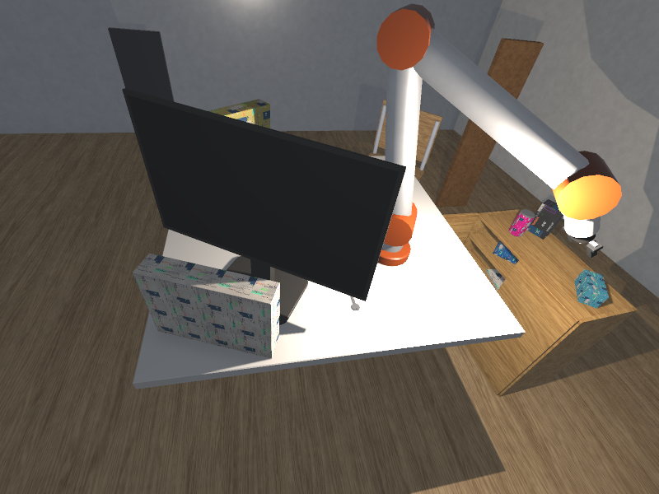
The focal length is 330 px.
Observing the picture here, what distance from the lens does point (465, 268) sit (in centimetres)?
101.7

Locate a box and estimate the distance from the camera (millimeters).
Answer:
(211, 304), 632 millimeters

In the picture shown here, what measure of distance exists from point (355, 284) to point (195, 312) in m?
0.337

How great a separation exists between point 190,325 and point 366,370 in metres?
1.212

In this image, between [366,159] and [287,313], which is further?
[287,313]

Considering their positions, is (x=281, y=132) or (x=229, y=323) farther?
(x=229, y=323)

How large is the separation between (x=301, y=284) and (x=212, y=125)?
1.490 feet

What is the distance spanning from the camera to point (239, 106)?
1020 millimetres

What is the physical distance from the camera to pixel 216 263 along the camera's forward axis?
0.917 metres

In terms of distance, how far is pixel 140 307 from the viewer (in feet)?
5.997

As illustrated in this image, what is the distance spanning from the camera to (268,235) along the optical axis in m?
0.725

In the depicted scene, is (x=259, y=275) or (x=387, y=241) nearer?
(x=259, y=275)

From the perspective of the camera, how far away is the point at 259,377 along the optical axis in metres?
1.617

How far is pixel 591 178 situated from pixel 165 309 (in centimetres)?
86.8

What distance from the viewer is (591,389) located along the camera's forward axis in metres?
1.770

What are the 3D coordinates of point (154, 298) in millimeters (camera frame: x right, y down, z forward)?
(-352, 103, 658)

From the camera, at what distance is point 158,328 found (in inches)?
29.04

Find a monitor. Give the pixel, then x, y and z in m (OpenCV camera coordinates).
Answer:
[268,197], at (-0.123, -0.100, 0.655)

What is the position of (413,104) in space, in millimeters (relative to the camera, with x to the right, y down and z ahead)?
(184, -311, 714)
